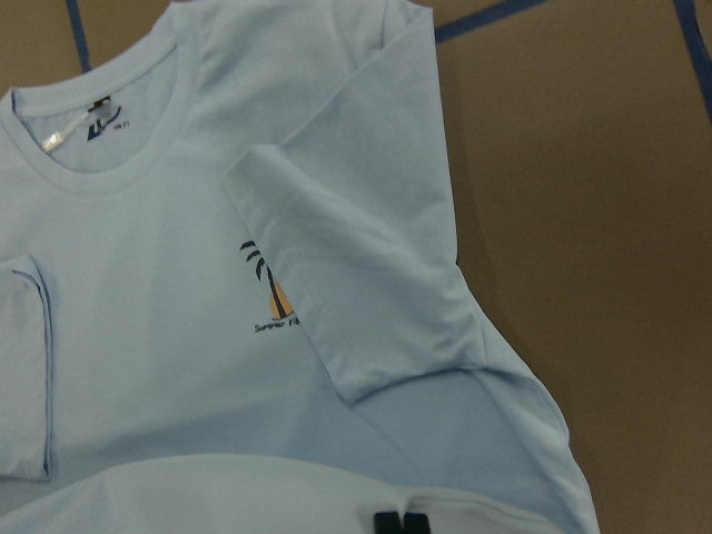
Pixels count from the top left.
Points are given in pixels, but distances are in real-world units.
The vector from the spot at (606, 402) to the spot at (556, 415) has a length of 3 centimetres.
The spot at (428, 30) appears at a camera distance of 32 centimetres.
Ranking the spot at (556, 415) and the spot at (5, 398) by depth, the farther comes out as the spot at (5, 398).
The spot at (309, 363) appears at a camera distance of 34 centimetres.
